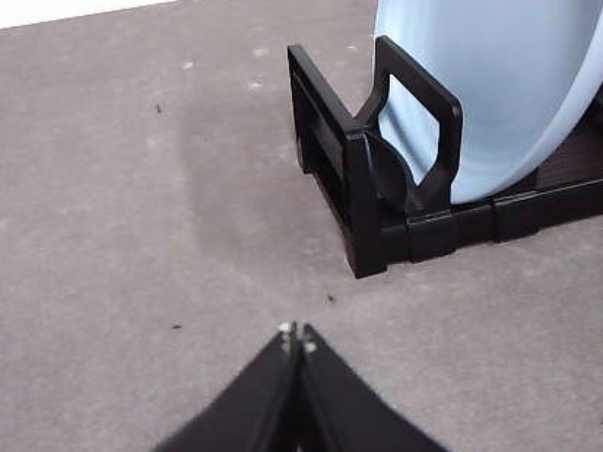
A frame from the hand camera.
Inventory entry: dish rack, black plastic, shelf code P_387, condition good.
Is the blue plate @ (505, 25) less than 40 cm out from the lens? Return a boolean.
true
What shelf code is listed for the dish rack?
The listed shelf code is P_387.
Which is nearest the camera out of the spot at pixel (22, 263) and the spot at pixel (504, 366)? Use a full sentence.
Measured from the camera, the closer of the spot at pixel (22, 263) and the spot at pixel (504, 366) is the spot at pixel (504, 366).
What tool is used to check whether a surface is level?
A spirit level.
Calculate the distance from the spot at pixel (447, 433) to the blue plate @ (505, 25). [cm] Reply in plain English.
Straight-line distance, the spot at pixel (447, 433) to the blue plate @ (505, 25): 19.7 cm.
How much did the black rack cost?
The photo can't show what the black rack cost.
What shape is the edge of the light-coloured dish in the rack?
The edge of the dish is curved, like part of a circle.
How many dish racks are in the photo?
One dish rack.
